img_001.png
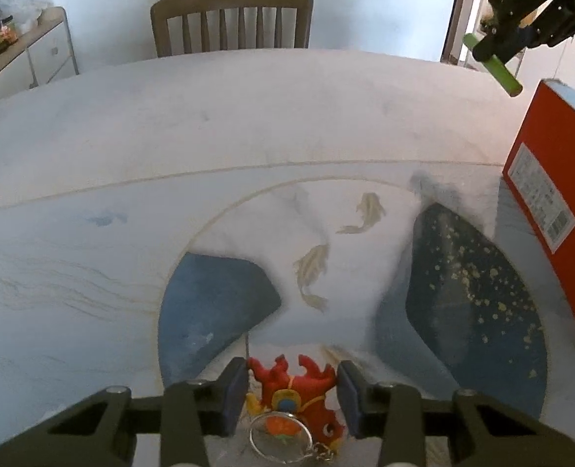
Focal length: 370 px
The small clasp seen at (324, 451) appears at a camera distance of 13.3 cm.
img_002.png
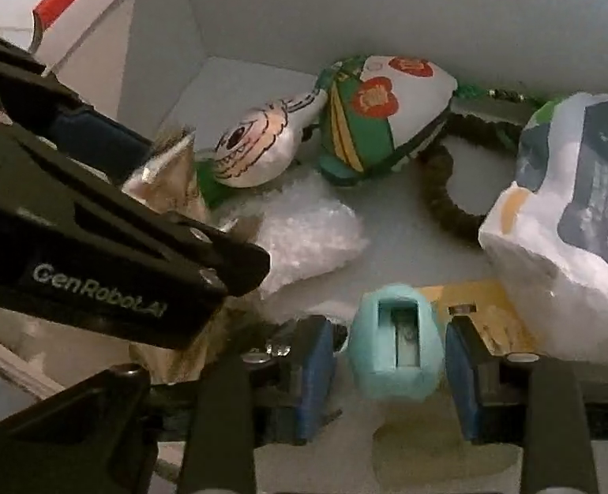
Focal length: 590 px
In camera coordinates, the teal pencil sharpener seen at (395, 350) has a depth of 12.6 cm.
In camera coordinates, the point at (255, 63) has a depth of 31.0 cm.
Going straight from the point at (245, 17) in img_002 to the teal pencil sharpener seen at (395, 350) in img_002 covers 21.8 cm.
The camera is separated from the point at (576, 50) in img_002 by 21.6 cm.
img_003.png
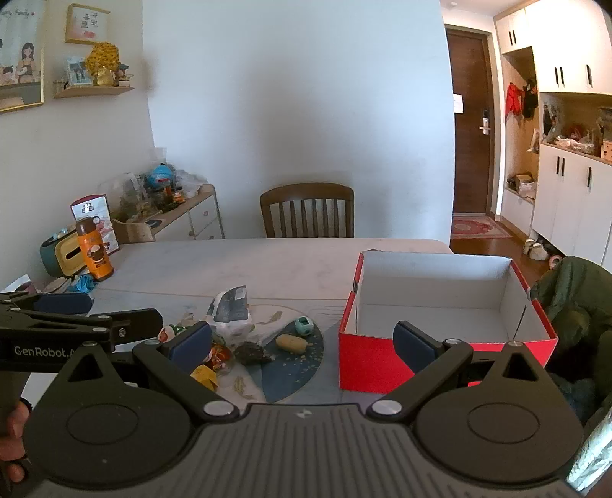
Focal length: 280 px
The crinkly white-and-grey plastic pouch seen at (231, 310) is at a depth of 43.8 cm.
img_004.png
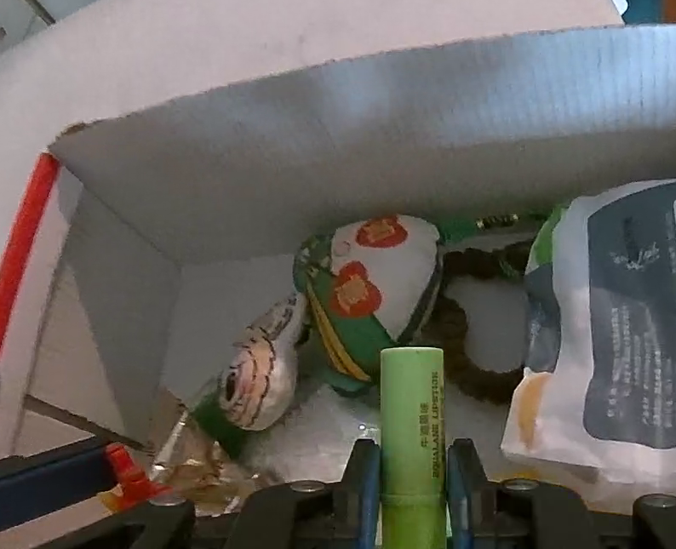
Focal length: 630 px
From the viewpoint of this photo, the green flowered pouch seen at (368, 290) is 24.6 cm away.
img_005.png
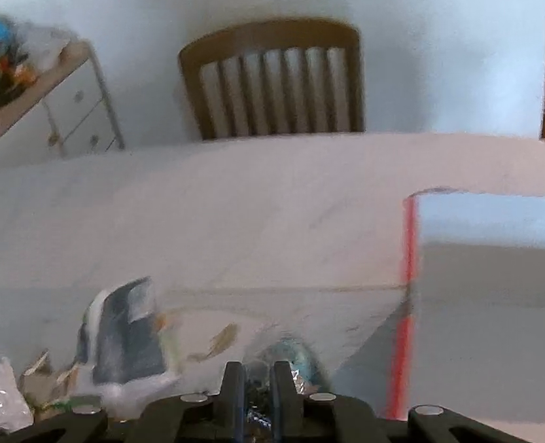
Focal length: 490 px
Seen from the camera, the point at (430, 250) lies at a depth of 36.5 cm.
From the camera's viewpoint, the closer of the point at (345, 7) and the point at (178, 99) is the point at (345, 7).
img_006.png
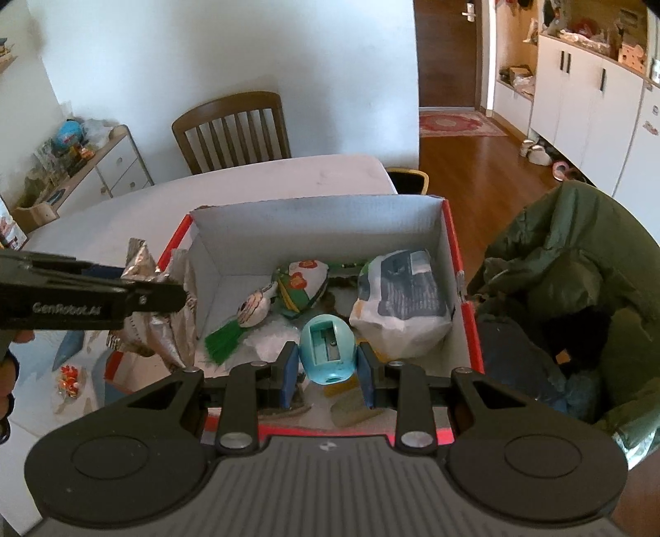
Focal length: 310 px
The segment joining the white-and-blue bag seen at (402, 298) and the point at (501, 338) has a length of 34.9 cm.
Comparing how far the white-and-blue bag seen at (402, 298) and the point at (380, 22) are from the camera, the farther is the point at (380, 22).
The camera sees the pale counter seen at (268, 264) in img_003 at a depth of 70.4 cm.
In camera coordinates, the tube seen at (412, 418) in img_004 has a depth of 11.8 cm.
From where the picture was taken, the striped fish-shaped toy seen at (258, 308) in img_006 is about 29.6 cm away.
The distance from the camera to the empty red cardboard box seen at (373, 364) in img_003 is 32.2 cm.
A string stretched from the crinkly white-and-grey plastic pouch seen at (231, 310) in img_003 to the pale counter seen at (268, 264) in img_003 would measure 27.6 cm.
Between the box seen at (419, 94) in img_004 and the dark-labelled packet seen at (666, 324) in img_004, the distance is 10.9 cm.
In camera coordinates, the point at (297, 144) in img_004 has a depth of 23.7 cm.
